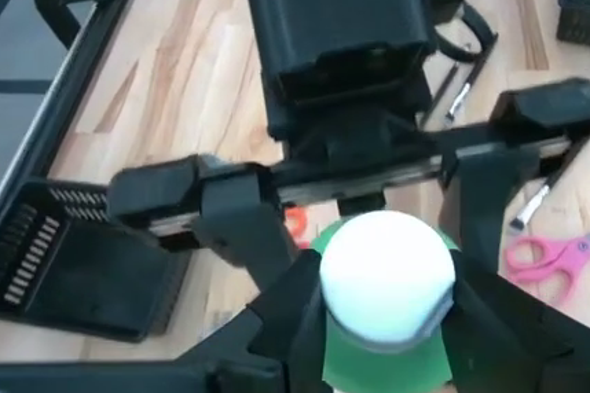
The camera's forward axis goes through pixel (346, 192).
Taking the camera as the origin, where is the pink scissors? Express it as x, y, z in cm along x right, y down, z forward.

[17.1, 4.9, 34.5]

